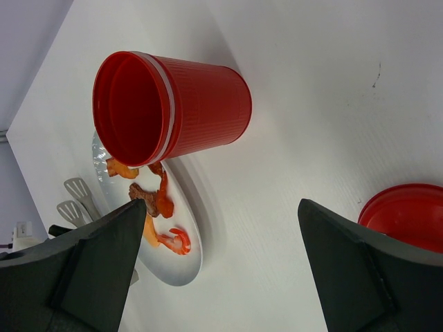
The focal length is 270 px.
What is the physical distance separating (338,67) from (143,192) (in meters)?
0.364

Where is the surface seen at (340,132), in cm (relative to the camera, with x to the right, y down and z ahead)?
(12.4, -3.9, 29.0)

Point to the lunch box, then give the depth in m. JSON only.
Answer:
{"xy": [173, 107], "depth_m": 0.228}

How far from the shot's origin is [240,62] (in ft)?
1.105

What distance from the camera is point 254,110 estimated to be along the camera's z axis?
34.0 centimetres

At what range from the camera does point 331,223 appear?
0.105 m

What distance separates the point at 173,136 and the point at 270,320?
12.55 inches

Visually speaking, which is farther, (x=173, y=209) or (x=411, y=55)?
(x=173, y=209)

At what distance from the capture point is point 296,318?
14.63 inches

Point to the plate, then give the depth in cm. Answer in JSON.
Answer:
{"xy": [181, 266], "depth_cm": 46.0}

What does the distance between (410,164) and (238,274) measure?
0.913ft

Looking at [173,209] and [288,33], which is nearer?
[288,33]

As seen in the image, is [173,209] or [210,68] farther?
[173,209]

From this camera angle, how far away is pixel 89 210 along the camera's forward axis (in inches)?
24.75

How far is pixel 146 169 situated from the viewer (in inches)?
18.52

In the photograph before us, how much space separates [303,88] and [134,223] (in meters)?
0.245

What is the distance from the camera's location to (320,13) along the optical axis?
0.275 metres

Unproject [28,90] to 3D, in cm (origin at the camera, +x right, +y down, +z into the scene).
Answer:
(-49.8, -19.9, 68.1)

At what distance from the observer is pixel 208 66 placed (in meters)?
0.301
